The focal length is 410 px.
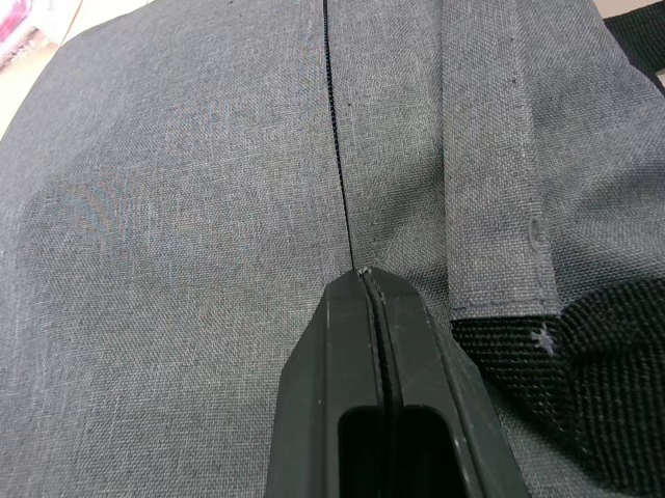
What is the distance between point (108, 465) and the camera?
8.8 centimetres

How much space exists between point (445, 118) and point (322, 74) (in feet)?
0.131

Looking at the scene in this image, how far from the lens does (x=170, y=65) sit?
142mm

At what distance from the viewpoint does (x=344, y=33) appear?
12.2cm

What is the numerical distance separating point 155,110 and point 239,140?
38 millimetres

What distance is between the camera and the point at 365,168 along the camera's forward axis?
102 mm

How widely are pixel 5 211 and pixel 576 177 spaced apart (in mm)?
164

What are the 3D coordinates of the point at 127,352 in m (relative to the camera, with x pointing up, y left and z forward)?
(-0.026, 0.052, 0.101)

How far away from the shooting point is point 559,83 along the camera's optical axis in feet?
0.320

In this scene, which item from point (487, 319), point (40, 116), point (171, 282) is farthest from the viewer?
point (40, 116)

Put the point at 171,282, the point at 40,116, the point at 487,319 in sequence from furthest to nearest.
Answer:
the point at 40,116, the point at 171,282, the point at 487,319

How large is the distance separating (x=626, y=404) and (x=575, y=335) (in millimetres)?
13

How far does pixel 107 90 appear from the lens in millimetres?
152

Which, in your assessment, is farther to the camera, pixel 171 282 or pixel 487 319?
pixel 171 282

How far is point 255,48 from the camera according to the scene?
0.131 metres

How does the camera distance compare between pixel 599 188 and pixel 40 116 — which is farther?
pixel 40 116

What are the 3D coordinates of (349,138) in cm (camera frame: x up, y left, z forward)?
(2.9, -0.4, 10.6)

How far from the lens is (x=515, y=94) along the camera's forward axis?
0.090 metres

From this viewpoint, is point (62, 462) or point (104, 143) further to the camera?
point (104, 143)

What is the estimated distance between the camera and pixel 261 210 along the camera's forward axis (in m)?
0.107

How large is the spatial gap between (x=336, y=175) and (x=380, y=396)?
62 millimetres

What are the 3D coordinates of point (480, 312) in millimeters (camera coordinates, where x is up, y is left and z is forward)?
(-12, -29, 79)
